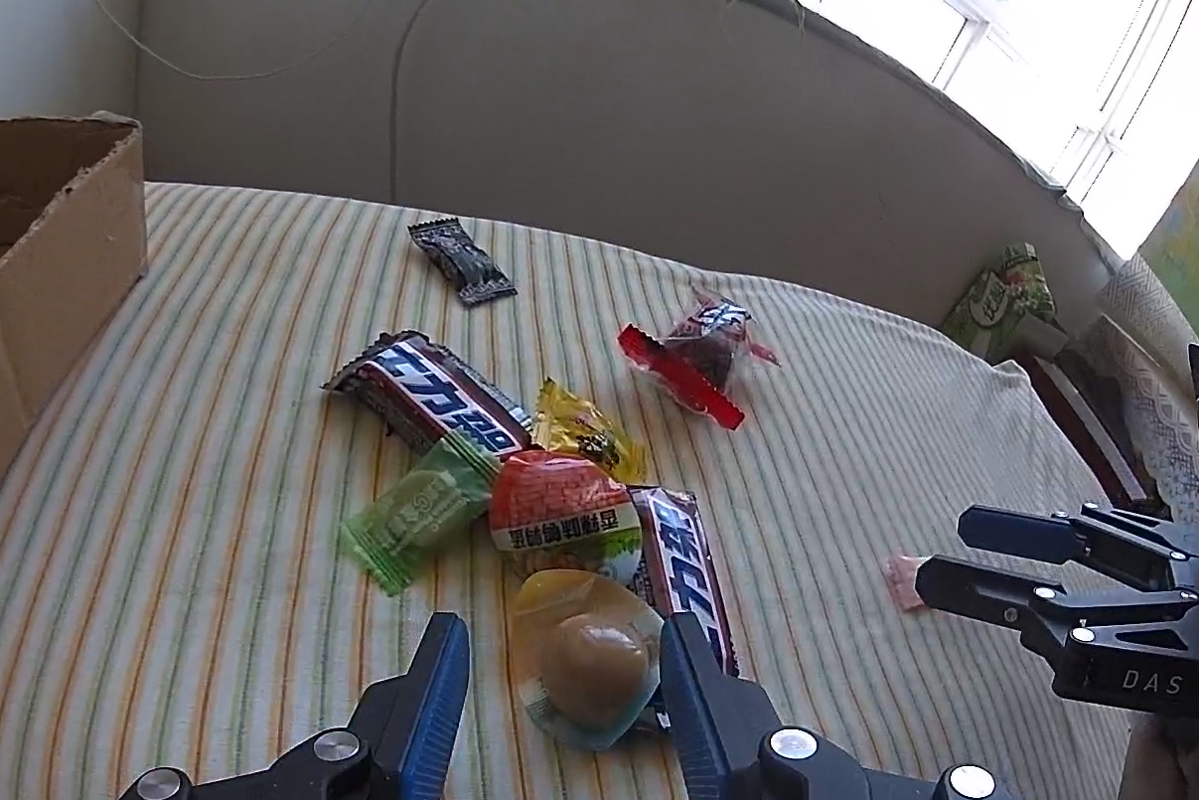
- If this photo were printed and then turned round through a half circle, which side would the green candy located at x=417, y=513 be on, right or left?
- right
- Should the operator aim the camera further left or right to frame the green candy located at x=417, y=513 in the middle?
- left
